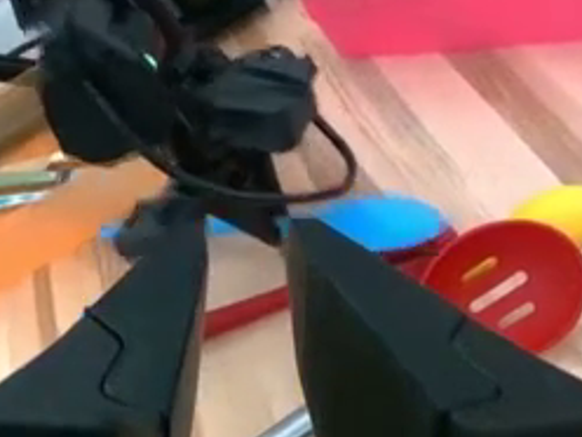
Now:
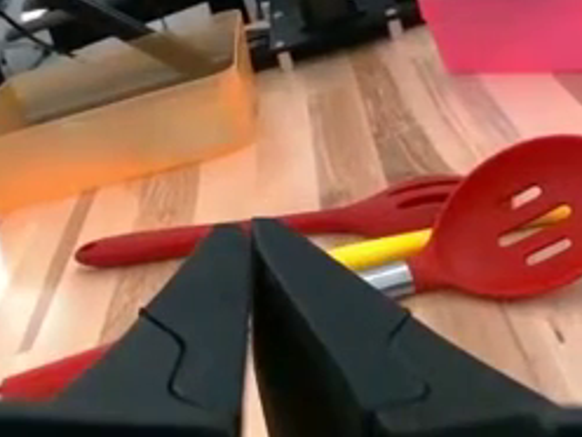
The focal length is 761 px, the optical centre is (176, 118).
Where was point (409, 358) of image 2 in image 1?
on the gripper
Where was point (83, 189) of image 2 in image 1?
[34, 268]
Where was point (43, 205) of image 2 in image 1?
[0, 294]
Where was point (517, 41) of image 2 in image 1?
[407, 30]
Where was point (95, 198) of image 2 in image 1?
[50, 276]
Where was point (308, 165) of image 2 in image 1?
hidden
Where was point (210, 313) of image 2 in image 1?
on the gripper
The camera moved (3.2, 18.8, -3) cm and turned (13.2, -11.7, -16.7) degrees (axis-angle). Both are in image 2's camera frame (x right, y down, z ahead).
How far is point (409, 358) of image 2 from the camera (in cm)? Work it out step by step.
In image 1: it moves with the camera, so can't triangulate
Depth ≈ 6.5 cm
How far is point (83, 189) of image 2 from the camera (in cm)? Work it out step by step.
In image 1: (34, 268)
Lens distortion: small
Without the rotation = (34, 268) rotated by (-13.2, 11.7, 16.7) degrees = (120, 426)
Shift in y = 426 − 189 = 237 px
Pixels from centre = 426 − 118 = 308 px
Depth = (focal length × move down − pixels from centre × move ahead) / shift = (761 × 18.8 − 308 × (-3)) / 237 = (14306.8 − (-924)) / 237 = 15230.8 / 237 = 64.3 cm
